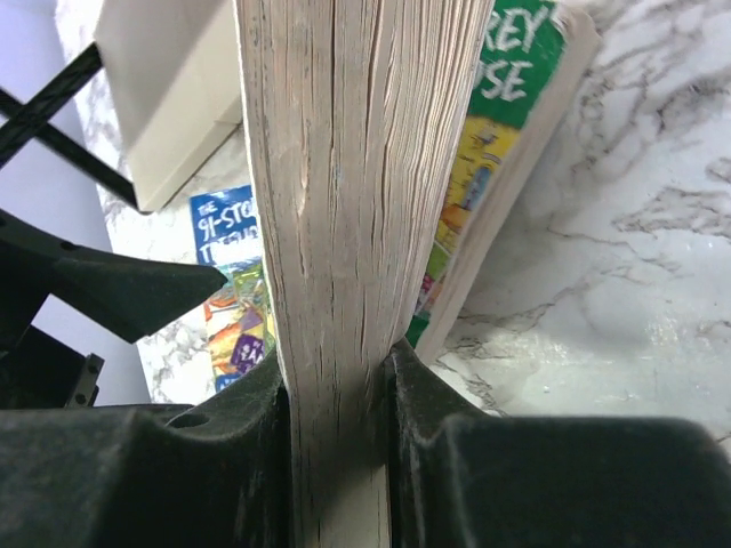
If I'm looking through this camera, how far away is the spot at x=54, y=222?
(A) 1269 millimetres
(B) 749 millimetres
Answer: B
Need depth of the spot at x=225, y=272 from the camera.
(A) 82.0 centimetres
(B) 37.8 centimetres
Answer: B
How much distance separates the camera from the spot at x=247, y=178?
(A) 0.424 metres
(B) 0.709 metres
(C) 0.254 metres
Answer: A
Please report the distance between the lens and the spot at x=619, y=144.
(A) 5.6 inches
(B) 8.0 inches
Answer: B
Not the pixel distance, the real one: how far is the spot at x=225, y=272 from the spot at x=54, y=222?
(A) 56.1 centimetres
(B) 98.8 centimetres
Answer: A
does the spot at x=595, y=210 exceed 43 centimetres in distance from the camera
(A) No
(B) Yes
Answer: A
